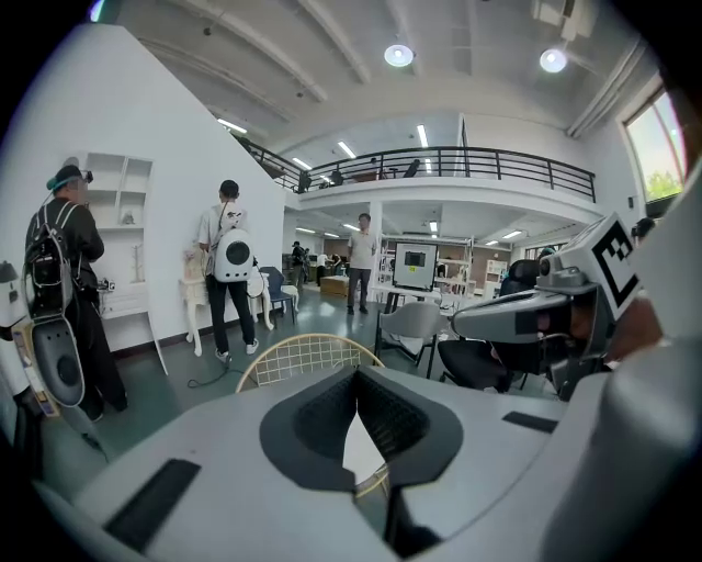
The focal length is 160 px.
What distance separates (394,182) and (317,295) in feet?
9.712

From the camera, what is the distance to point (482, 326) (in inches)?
5.20

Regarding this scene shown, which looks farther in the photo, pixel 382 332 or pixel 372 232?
pixel 372 232

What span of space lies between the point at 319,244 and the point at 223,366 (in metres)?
5.624

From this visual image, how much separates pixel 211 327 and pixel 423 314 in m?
2.301

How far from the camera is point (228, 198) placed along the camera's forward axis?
1.221m

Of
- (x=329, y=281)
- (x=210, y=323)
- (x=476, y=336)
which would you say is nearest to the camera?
(x=476, y=336)

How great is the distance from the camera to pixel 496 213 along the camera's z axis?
8.714ft

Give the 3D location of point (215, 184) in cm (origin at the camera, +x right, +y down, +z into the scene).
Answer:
(-156.0, -113.9, 141.5)

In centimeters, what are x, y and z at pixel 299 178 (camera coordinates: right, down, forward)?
(-145.2, -296.8, 408.1)

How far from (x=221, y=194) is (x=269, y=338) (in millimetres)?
1603

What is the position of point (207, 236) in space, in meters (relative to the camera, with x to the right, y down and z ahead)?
(-1.264, -0.420, 1.162)

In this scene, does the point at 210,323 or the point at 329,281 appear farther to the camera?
the point at 329,281

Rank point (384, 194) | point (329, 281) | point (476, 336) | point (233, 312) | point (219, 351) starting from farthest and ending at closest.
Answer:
point (329, 281)
point (384, 194)
point (233, 312)
point (219, 351)
point (476, 336)

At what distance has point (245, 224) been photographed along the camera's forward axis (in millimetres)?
1341

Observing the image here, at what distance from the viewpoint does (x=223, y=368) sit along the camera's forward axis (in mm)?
1164

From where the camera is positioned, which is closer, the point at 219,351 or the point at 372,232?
the point at 219,351

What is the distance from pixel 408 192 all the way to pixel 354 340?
9.494 ft

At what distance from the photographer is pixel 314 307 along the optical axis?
2.999 metres

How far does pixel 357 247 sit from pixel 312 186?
10.276 feet

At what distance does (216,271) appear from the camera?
1133mm

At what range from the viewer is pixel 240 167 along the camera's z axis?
1.622m

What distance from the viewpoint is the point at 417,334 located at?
1054mm
